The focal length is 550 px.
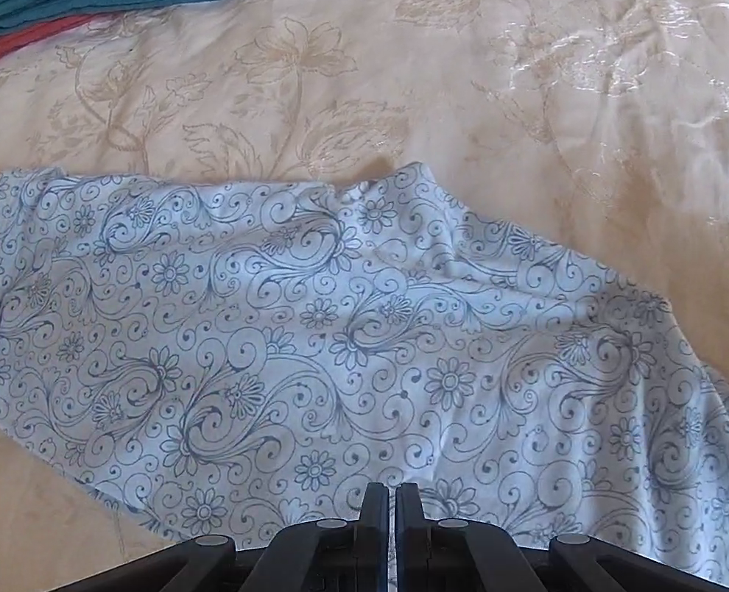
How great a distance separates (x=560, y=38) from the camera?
31.1 centimetres

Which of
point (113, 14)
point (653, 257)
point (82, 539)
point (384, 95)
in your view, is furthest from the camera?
point (113, 14)

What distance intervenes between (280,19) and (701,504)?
36.6 cm

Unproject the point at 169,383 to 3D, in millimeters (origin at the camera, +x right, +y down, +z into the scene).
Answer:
(-90, 38, 239)

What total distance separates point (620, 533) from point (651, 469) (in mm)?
31

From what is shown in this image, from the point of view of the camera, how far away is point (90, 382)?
0.240m

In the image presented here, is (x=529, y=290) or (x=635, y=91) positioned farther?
(x=635, y=91)

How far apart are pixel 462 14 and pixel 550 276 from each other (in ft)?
0.641

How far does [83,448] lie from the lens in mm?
227

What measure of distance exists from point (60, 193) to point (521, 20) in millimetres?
296

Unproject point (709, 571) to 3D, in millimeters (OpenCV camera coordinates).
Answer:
(148, 113, 179)

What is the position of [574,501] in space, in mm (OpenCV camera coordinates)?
(86, 82, 200)

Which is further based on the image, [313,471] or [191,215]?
[191,215]

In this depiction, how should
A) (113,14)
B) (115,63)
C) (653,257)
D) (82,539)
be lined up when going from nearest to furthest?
(82,539) → (653,257) → (115,63) → (113,14)

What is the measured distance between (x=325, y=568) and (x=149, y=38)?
0.386m

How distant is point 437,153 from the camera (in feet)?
0.913

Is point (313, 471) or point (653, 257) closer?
point (313, 471)

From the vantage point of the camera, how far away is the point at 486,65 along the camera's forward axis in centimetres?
29.9

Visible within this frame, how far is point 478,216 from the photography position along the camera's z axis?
257 millimetres

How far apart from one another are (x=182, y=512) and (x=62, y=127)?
26.1 centimetres

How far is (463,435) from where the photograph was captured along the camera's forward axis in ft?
0.705

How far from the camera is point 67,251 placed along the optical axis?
0.858 feet

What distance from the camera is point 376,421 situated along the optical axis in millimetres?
221
